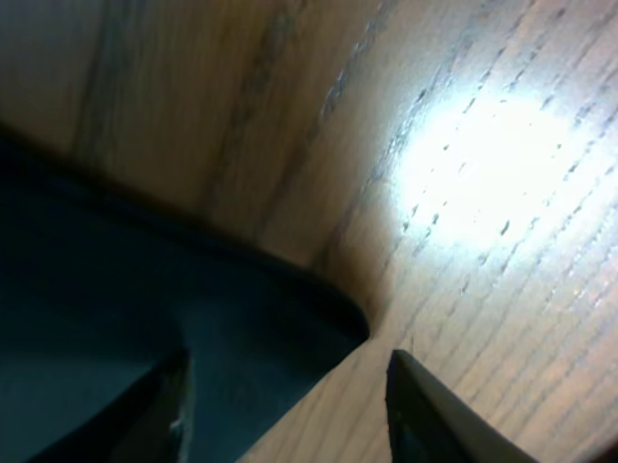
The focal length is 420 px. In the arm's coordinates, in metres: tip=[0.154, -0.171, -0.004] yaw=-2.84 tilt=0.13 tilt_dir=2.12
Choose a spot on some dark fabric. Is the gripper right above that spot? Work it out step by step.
Dark fabric: at (50, 284)
Spot straight below the gripper: (289, 352)
Gap right in the picture ≈ -0.050 m
Gap up in the picture ≈ 0.023 m
Picture right, in the arm's axes = (cos(yaw), sin(yaw)) = (cos(-2.84), sin(-2.84)) = (-0.955, -0.297)
Picture up, in the arm's axes = (-sin(yaw), cos(yaw)) = (0.297, -0.955)
Move = gap right × picture right + gap up × picture up = -0.050 × (-0.955, -0.297) + 0.023 × (0.297, -0.955) = (0.055, -0.007) m
Goal = tip + move = (0.154, -0.171) + (0.055, -0.007) = (0.209, -0.178) m
Distance to move = √(0.055² + (-0.007)²) = 0.055 m
Lined up (within 0.02 m)? 0.055 ≥ 0.02, so no
